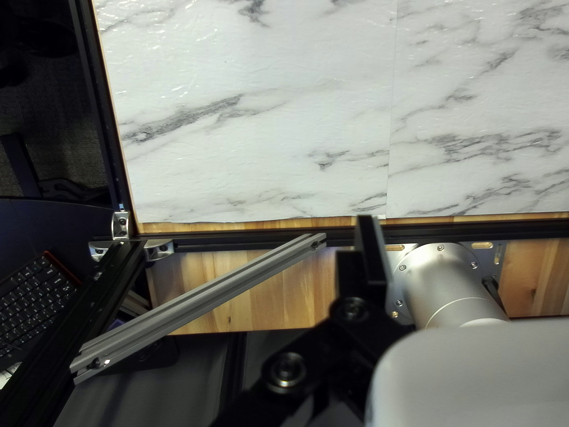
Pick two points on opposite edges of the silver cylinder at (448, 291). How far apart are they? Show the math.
True size ≈ 9.2 cm
Endpoints: (410, 313), (478, 275)
Apparent size = √((478 − 410)² + (313 − 275)²) = 78 px
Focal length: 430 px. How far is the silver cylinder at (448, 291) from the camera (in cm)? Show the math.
Depth = focal length × true size ÷ apparent size = 430 × 9.2 ÷ 78 = 50.7 cm
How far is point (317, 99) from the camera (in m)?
0.485
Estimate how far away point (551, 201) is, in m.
0.559
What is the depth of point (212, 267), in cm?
56.7
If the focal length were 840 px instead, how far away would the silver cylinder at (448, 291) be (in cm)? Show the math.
Depth = focal length × true size ÷ apparent size = 840 × 9.2 ÷ 78 = 99.1 cm
